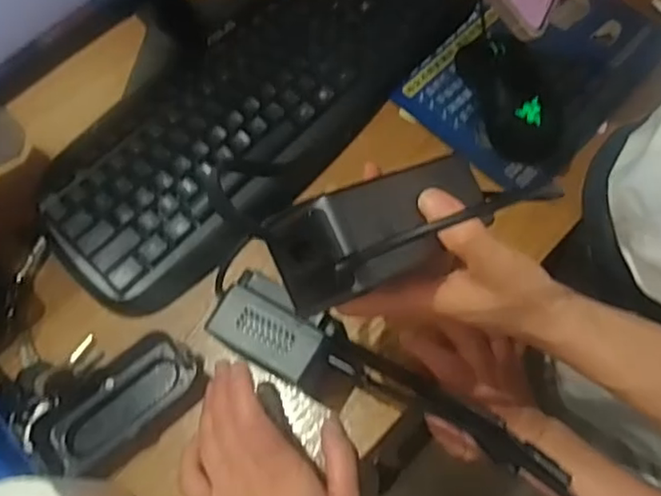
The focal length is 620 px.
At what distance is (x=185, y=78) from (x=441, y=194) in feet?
1.008

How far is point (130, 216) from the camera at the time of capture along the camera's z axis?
1.634ft

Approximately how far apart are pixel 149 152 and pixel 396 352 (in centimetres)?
25.3

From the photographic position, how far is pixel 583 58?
0.523 meters

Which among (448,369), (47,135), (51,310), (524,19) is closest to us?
(524,19)

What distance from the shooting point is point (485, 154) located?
0.511 metres

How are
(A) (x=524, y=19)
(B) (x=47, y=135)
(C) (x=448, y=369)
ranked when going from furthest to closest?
(B) (x=47, y=135) > (C) (x=448, y=369) > (A) (x=524, y=19)

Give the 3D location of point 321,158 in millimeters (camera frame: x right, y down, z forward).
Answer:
(-7, -77, 519)

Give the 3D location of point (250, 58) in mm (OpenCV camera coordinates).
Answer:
(-69, -167, 535)

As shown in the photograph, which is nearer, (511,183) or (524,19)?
(524,19)

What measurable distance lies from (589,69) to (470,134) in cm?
12.5

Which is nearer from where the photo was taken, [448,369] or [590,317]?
[590,317]

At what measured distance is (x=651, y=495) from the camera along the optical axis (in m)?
0.441

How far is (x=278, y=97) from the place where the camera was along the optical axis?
524mm

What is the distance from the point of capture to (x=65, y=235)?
1.629 feet

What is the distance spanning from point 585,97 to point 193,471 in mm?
416

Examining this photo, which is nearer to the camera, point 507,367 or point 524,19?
point 524,19

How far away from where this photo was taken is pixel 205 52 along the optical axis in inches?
21.27

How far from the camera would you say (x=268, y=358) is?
0.413 metres

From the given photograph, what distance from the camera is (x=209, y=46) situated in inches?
21.26

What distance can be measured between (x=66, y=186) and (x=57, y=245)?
0.155 feet

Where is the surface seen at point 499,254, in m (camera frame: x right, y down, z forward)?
(0.088, 0.002, 0.320)

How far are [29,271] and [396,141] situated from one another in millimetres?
312
